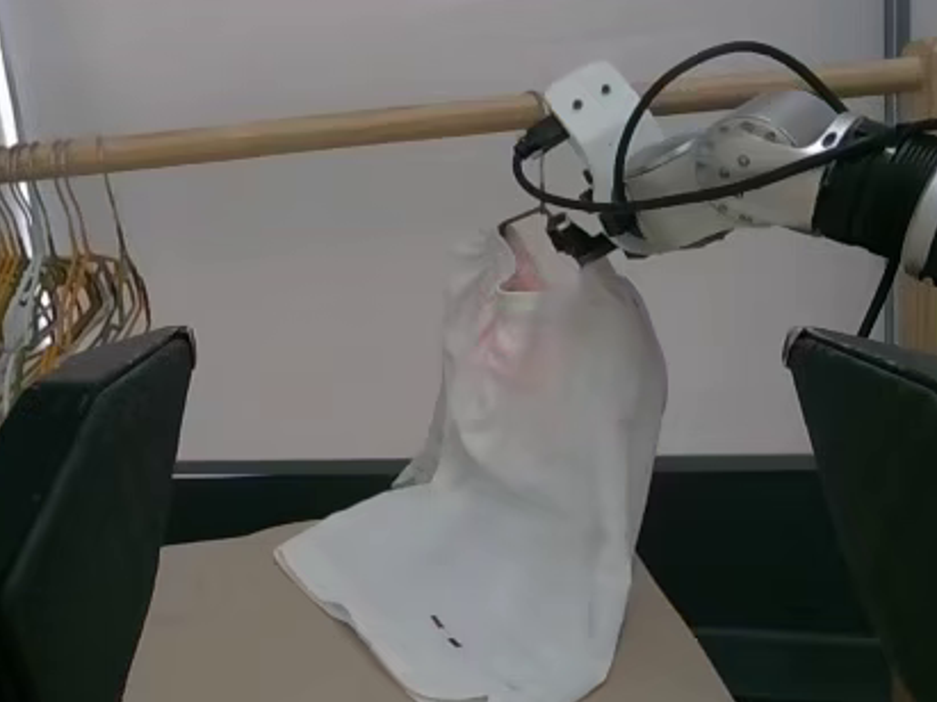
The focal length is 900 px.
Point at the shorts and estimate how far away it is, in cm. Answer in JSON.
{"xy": [532, 472], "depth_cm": 64.7}
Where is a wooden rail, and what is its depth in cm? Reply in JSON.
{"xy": [361, 124], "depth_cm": 70.6}
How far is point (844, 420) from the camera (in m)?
0.09
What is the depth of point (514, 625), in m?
0.57
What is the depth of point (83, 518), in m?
0.07
